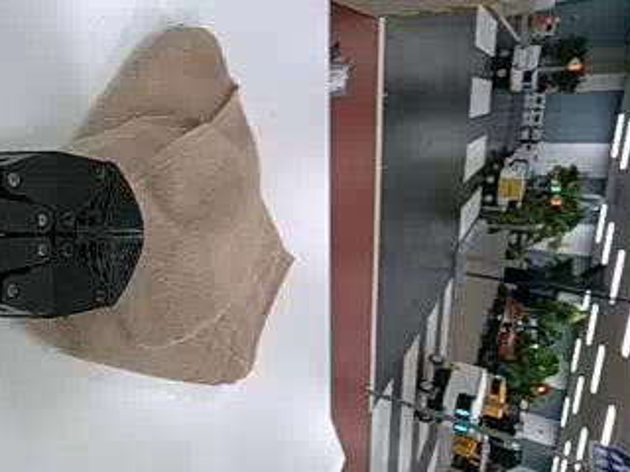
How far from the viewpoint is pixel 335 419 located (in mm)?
3314

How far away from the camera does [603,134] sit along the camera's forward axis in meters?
11.735

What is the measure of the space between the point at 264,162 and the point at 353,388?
321.9 cm

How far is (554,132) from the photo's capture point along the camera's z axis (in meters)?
12.098

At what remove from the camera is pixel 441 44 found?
14.137ft

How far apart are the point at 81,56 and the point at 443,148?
501.3 centimetres

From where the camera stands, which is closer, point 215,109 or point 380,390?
point 215,109

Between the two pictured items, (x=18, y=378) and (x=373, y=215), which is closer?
(x=18, y=378)

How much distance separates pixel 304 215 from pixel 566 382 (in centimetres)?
1229.5

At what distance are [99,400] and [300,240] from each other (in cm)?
30.3

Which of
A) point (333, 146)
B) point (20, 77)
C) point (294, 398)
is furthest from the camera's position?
point (333, 146)

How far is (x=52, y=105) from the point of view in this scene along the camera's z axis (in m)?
0.249

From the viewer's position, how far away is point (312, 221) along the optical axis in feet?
1.871

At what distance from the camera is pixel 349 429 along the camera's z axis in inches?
137.52

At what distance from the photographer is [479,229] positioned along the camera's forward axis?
25.690 feet

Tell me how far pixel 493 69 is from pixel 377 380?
19.989 ft

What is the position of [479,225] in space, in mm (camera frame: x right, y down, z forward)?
(2949, -195, 7909)

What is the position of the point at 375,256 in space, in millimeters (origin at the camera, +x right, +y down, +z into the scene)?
(452, 159, 3315)

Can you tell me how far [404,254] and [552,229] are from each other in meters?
5.583

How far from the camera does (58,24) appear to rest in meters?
0.246

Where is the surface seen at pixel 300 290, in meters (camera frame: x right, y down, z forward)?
(-0.021, 0.072, 0.566)

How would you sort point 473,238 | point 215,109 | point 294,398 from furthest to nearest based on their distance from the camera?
point 473,238
point 294,398
point 215,109

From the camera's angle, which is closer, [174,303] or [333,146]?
[174,303]
